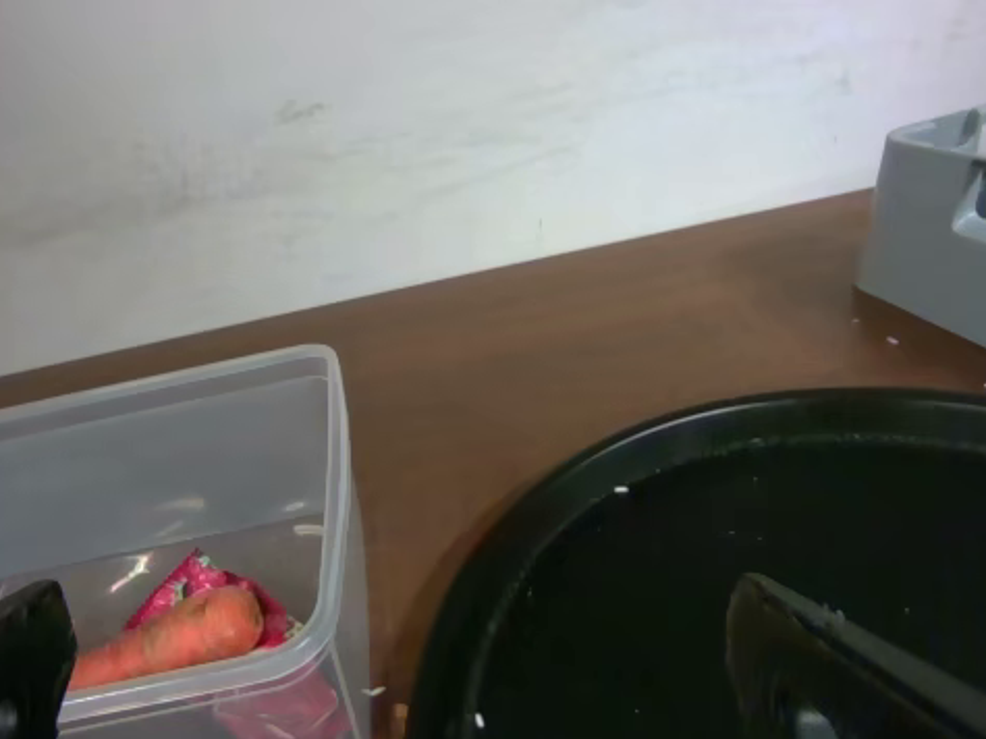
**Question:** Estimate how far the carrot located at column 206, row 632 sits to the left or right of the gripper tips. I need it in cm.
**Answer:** left: 8.2 centimeters

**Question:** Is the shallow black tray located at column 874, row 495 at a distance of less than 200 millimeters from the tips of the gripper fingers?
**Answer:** nope

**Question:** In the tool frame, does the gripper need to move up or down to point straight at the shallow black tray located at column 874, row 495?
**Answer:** down

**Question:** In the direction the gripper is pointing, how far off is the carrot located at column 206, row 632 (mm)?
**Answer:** 133 millimeters

